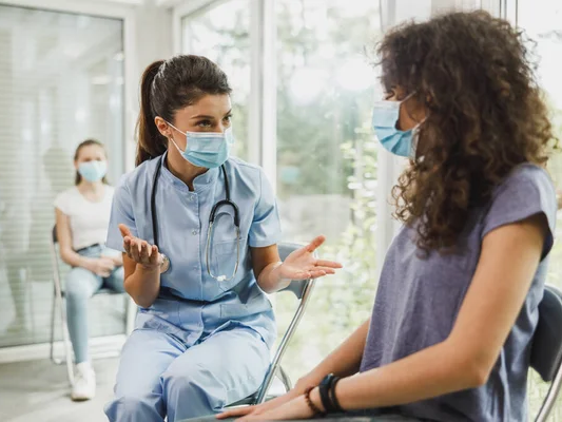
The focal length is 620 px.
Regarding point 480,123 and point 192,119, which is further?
point 192,119

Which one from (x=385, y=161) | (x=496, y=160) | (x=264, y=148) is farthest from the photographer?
(x=264, y=148)

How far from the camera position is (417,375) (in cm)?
96

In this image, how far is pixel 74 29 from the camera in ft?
12.8

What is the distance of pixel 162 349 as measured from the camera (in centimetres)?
156

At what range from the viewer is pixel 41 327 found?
3.83 m

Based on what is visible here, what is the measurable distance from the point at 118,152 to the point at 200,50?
0.87 meters

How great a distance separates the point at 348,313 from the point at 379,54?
5.67 feet

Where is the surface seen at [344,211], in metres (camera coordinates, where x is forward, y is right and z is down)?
(2.70, 0.27, 0.00)

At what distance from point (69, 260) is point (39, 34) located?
4.75 feet

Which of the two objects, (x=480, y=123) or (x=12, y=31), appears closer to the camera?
(x=480, y=123)

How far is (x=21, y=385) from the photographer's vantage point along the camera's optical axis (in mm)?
3215

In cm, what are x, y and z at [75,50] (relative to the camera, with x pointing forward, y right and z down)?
(391, -129, -101)

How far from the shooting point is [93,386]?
3069 mm

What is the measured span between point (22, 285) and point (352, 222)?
7.25 feet

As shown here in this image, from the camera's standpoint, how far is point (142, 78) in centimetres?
186

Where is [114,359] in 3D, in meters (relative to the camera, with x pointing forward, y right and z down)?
(3.75, -1.00, 0.89)

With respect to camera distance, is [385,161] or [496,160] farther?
[385,161]

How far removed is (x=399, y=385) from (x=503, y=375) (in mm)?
189

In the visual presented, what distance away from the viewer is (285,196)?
3100mm

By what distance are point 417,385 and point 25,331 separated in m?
3.36

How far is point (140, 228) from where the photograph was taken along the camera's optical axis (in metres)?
1.70

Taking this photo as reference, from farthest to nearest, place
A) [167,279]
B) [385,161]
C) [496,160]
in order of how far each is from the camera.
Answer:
[385,161]
[167,279]
[496,160]
